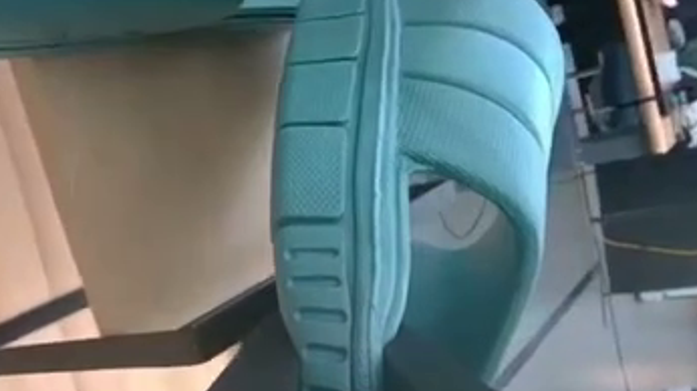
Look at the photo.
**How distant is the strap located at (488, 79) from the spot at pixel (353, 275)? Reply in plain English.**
Around 2.0 in, point to point.

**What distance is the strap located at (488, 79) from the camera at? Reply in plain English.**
Looks like 4.9 in.

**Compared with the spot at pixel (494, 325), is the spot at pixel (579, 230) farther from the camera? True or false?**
True.

